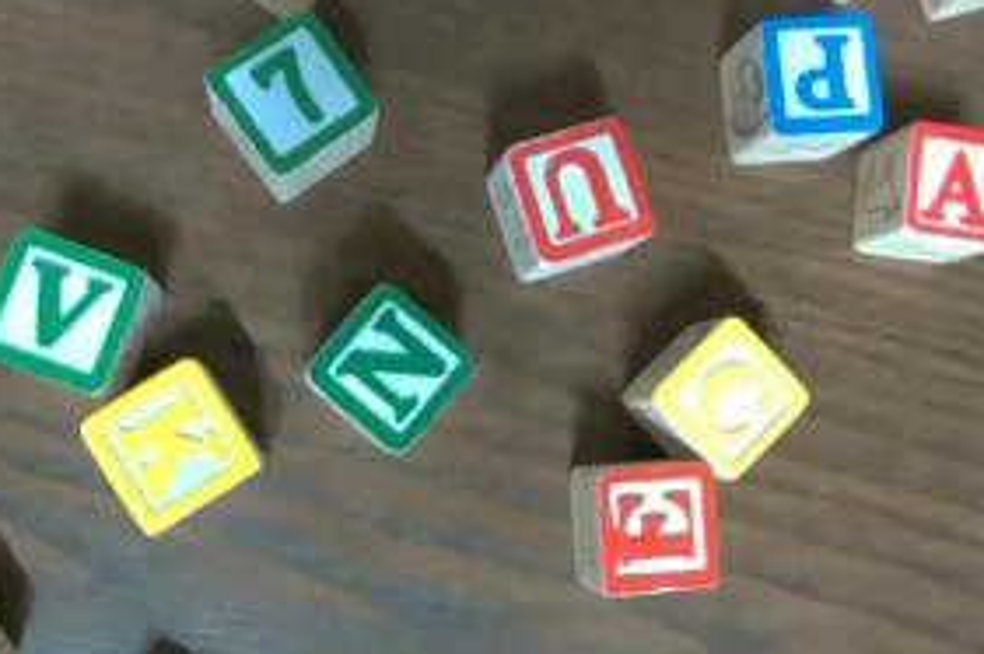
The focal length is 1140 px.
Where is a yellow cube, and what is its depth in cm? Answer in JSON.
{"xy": [169, 442], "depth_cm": 25.5}
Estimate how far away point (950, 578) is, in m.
0.32
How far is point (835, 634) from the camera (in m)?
0.31
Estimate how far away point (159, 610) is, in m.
0.28
